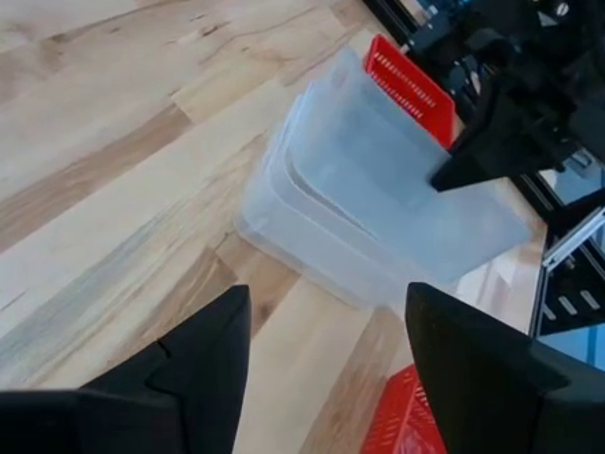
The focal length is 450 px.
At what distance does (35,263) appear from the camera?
0.299 meters

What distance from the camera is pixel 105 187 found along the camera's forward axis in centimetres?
35.0

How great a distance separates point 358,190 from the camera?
338 millimetres

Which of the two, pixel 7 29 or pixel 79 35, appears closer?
pixel 7 29

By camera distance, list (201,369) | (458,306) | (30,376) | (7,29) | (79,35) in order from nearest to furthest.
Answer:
1. (201,369)
2. (458,306)
3. (30,376)
4. (7,29)
5. (79,35)

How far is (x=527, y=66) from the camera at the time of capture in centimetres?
27.0

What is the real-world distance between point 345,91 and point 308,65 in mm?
309

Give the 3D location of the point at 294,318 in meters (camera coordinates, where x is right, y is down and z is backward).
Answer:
(-0.008, 0.085, -0.412)

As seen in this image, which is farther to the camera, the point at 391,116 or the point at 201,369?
the point at 391,116

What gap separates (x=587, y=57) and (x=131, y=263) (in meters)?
0.326

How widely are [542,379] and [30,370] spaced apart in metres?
0.304

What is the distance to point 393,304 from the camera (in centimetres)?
46.3

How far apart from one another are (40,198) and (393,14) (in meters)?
0.664

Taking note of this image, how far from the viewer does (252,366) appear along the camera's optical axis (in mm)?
368

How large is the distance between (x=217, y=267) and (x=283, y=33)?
349 mm

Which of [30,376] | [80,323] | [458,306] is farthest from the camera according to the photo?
[80,323]

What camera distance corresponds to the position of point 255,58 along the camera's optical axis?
52.3cm

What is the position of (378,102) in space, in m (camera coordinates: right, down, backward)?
(0.050, -0.082, -0.295)

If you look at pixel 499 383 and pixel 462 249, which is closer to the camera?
pixel 499 383

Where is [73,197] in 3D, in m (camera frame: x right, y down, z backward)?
(-0.175, -0.023, -0.332)

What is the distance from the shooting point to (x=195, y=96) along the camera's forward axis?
44.5 cm

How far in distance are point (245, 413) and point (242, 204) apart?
18.5 centimetres

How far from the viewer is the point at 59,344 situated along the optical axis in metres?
0.290
